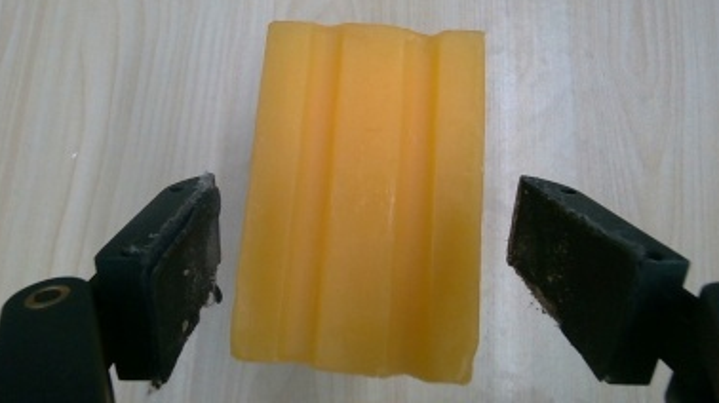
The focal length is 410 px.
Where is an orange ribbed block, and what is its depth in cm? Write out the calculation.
Pixel: (358, 278)
Edges: (351, 371), (382, 27)
Span in pixels = sqrt((382 - 351)^2 + (371 - 27)^2) = 345 px
True span: about 10.5 cm
Depth = focal length * true span / span in pixels = 410 * 10.5 / 345 = 12.5 cm
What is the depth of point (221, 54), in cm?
23.1
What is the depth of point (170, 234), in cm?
7.2
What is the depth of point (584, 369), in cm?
18.9
